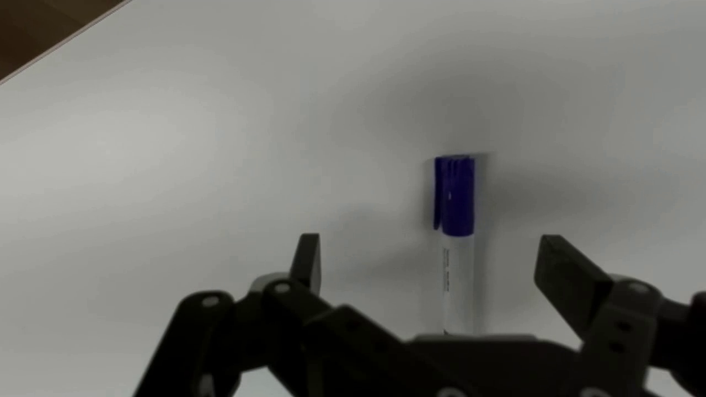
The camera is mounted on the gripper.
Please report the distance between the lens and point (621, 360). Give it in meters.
I'd estimate 0.080m.
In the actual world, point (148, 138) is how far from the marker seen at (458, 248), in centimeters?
They're about 17.8cm apart.
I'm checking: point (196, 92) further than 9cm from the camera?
yes
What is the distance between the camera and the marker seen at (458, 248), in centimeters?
The camera is 20.7cm from the marker seen at (458, 248).
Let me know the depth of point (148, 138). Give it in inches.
It's roughly 8.8in from the lens.
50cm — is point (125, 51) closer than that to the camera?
yes
